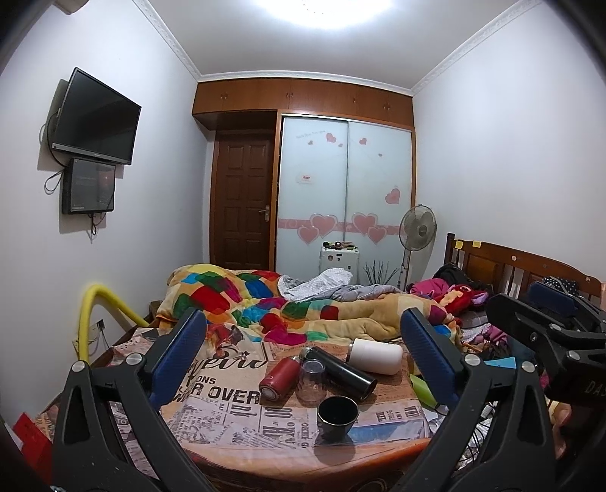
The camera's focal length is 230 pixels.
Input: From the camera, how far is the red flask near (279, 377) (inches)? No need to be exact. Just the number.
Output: 18
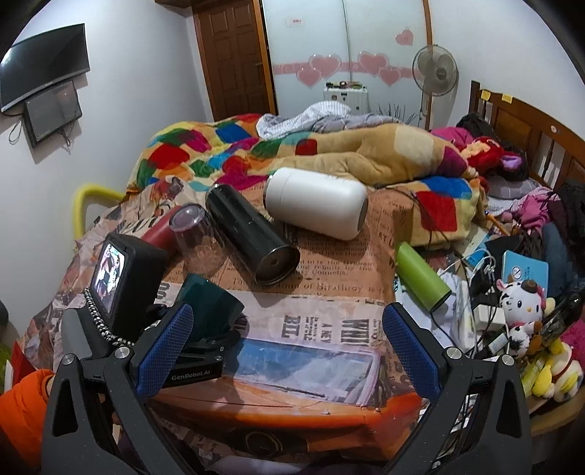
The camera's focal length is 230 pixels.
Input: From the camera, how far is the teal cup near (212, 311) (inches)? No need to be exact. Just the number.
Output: 8
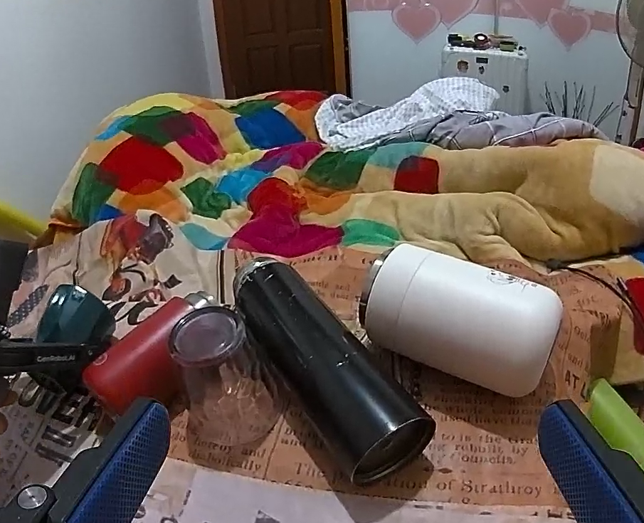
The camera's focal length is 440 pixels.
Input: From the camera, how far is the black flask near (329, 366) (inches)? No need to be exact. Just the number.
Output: 11
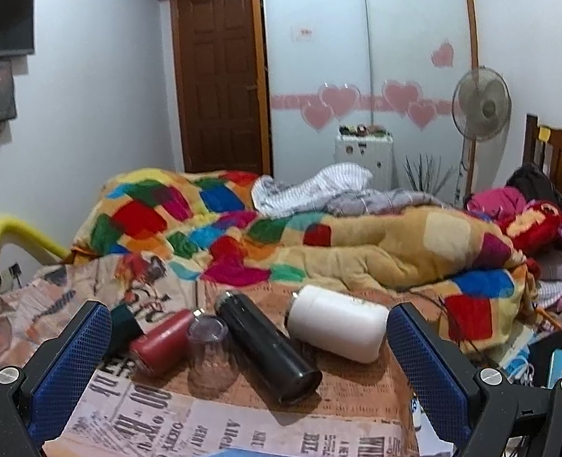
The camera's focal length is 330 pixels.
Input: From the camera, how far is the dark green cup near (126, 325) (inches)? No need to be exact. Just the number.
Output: 17
